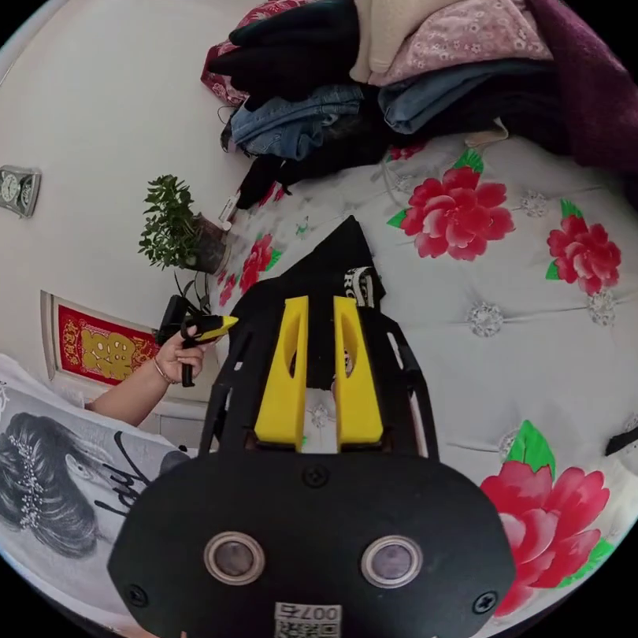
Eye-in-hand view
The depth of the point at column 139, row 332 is 1.390 m.
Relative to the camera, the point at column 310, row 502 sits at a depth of 0.041 m.
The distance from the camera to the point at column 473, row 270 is 0.173 m.
